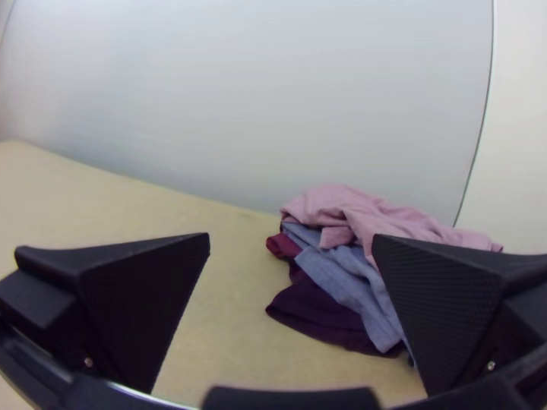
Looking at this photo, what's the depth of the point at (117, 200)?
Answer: The depth is 0.439 meters.
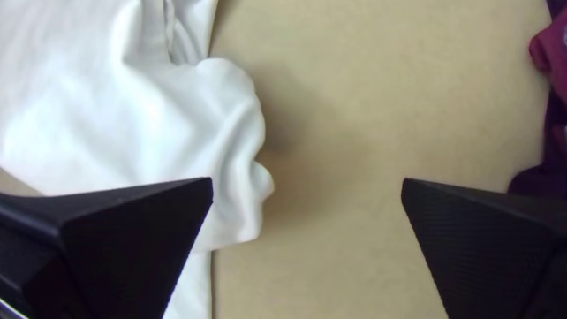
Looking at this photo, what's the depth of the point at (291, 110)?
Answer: The depth is 0.222 meters.
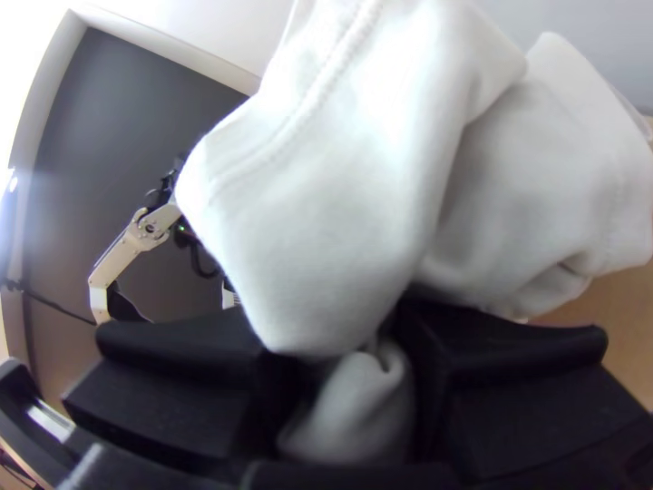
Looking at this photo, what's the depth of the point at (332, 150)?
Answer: The depth is 0.069 meters.
